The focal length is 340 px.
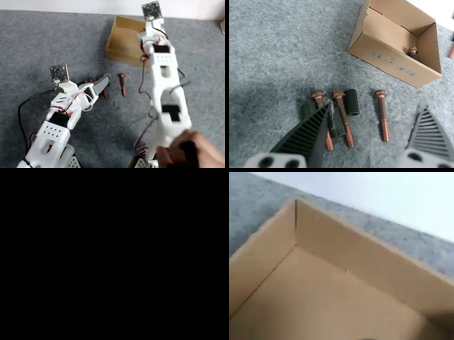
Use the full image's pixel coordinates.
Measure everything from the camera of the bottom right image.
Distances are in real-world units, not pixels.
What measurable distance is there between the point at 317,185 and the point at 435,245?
0.120 metres

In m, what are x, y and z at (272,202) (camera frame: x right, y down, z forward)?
(-0.059, -0.046, 0.315)

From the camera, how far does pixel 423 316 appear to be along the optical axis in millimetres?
257

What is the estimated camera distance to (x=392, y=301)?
0.863 ft

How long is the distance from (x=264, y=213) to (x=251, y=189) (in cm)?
3.0

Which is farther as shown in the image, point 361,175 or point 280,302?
point 361,175

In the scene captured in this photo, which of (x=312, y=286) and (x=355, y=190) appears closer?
(x=312, y=286)

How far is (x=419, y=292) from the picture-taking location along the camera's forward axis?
242 millimetres

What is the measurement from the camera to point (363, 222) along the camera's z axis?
12.32 inches

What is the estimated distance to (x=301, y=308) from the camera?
0.253 m

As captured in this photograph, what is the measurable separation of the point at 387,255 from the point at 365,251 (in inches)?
0.75

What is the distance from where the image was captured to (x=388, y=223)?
316 millimetres

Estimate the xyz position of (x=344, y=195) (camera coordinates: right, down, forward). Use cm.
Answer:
(0.4, -5.5, 31.5)

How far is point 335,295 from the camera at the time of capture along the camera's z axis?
0.861 ft

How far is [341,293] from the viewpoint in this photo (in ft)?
0.865

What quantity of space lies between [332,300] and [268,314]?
0.154 ft

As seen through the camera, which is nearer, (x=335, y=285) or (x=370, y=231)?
(x=335, y=285)

